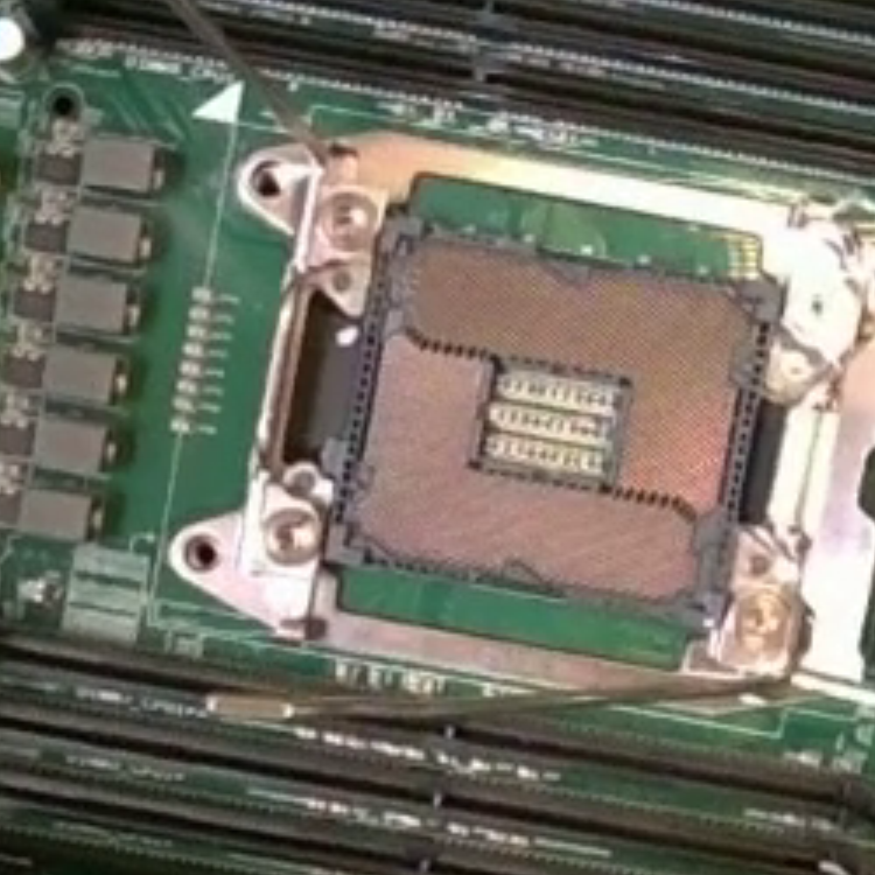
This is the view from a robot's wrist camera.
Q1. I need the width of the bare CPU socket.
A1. about 8.6 centimetres

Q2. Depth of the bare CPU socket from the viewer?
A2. about 20.5 centimetres

